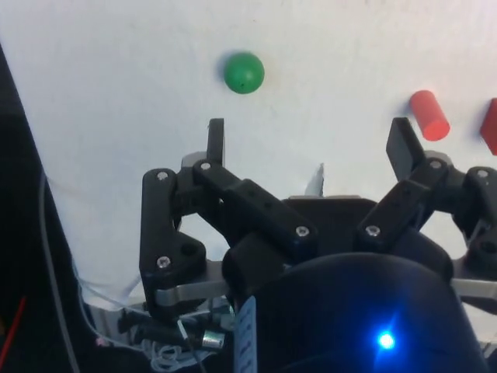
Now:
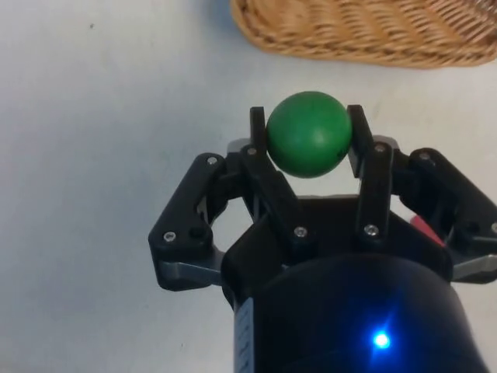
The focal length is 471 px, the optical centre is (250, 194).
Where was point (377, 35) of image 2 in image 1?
out of view
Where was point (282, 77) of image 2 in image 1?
out of view
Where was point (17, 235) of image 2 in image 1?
[96, 101]
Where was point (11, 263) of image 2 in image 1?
[91, 124]
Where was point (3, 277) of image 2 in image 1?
[85, 135]
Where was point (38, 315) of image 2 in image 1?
[111, 167]
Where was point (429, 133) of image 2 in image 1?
[428, 22]
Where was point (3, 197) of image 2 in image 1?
[85, 69]
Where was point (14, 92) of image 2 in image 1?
out of view
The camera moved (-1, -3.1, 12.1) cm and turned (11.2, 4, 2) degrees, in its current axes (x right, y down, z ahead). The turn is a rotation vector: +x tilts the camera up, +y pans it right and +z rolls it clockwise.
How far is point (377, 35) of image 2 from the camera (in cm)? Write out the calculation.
In image 1: out of view, so can't triangulate
Depth by eye ~ 30.7 cm
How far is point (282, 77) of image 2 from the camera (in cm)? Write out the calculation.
In image 1: out of view, so can't triangulate
Depth by eye ~ 37.2 cm
